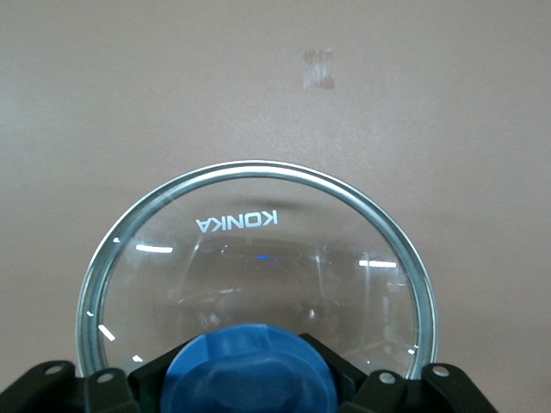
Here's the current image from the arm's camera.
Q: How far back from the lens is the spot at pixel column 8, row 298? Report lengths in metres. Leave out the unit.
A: 0.268
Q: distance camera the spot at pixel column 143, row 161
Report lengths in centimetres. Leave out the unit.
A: 25.9
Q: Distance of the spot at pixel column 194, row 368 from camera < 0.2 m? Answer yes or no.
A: Yes
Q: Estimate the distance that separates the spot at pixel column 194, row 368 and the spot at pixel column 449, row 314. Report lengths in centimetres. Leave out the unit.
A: 21.8
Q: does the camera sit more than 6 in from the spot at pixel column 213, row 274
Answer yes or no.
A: Yes
